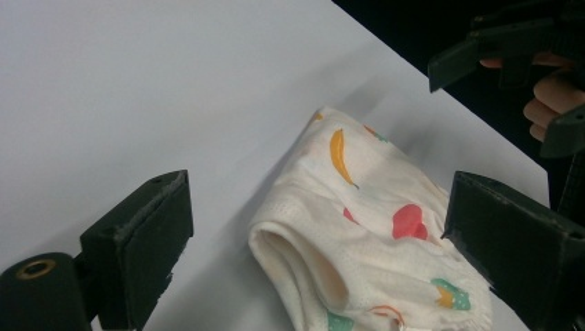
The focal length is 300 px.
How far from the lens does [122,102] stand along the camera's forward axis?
0.17 meters

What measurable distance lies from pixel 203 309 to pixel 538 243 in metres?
0.12

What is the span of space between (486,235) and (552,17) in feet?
0.69

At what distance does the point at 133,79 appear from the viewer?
0.19 meters

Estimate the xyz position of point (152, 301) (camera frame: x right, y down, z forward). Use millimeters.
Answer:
(-34, 32, 71)

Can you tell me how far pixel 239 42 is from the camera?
26.2 cm

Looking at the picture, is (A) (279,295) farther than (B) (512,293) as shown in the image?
Yes

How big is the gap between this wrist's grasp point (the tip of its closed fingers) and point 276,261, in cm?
5.0

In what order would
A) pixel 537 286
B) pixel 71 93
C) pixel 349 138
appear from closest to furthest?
pixel 537 286 < pixel 71 93 < pixel 349 138

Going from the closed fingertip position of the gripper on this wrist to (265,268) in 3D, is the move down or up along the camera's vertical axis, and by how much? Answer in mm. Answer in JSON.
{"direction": "down", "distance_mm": 40}

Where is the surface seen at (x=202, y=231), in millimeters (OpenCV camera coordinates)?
(-45, 32, 148)

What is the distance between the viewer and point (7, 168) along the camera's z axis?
0.415ft

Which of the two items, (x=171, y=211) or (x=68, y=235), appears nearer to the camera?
(x=171, y=211)

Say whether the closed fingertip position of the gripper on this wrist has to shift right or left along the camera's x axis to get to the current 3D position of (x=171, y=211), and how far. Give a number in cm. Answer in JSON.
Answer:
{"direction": "left", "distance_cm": 4.2}

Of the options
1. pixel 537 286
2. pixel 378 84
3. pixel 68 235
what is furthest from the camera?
pixel 378 84

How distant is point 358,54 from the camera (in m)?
0.35

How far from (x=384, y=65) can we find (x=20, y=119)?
34.7cm

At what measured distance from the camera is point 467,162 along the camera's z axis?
315 millimetres

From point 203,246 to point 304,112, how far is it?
137 millimetres

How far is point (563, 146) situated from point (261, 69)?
8.04 inches

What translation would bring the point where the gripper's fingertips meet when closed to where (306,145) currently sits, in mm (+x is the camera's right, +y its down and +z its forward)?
(0, -21, 83)

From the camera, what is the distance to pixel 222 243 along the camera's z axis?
14.9cm

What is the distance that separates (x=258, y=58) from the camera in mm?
259

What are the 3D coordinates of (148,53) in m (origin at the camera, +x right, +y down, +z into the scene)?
(-0.100, -0.078, 0.205)

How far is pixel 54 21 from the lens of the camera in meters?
0.19

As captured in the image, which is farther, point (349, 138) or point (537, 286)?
point (349, 138)

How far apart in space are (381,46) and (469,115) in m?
0.15
